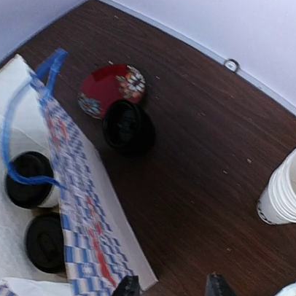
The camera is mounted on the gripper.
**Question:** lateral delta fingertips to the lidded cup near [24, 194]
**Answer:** It's 213mm to the left.

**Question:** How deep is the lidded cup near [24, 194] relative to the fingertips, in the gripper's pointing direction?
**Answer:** 204mm in the pointing direction.

